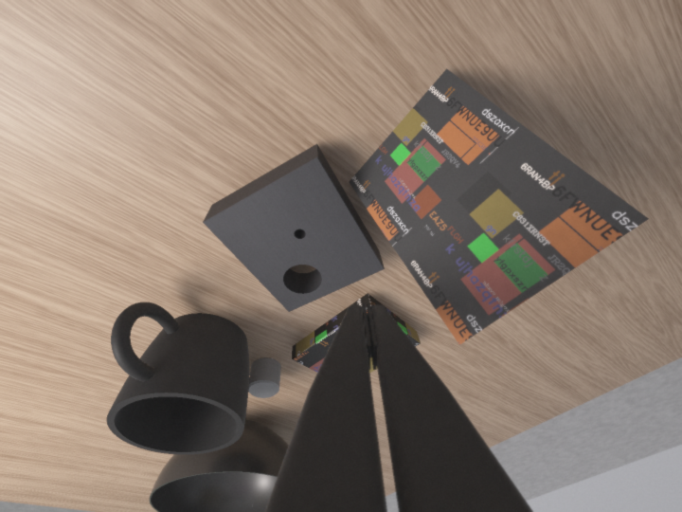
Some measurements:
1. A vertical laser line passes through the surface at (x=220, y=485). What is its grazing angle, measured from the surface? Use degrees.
31°.
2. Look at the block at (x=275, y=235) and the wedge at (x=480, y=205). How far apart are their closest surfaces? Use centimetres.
0.5 cm.
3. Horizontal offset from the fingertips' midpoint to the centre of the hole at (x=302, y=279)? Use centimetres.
4.4 cm.
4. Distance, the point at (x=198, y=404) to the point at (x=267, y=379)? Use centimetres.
6.0 cm.
